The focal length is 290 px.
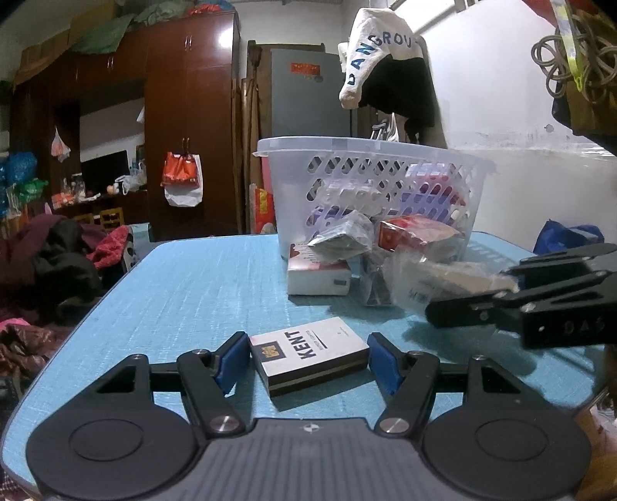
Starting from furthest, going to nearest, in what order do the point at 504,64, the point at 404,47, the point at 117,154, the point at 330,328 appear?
the point at 117,154
the point at 404,47
the point at 504,64
the point at 330,328

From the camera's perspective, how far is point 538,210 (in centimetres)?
67.1

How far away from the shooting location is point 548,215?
24.81 inches

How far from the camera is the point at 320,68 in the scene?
2.175 meters

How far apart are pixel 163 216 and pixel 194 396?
2484 mm

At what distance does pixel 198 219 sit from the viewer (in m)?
2.240

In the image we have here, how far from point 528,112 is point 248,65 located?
258.2 centimetres

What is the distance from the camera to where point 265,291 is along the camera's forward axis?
0.243 metres

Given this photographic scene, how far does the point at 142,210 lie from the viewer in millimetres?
2155

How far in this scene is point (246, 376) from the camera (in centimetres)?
14.0

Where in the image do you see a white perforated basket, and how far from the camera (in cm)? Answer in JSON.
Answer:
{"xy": [370, 180], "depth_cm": 26.6}

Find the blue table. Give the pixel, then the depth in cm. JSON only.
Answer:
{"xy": [192, 285], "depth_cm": 25.4}

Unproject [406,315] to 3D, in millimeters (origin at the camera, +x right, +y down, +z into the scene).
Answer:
(73, 31, 205)

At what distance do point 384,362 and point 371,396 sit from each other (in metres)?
0.024

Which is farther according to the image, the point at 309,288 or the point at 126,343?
the point at 309,288

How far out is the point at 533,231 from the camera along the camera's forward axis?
70.7cm

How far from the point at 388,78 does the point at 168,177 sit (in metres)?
1.784

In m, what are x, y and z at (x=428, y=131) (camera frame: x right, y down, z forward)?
(0.601, -0.717, 1.223)

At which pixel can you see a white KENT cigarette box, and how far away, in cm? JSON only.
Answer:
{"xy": [308, 353], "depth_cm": 13.7}

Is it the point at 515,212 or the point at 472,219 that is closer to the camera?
the point at 472,219
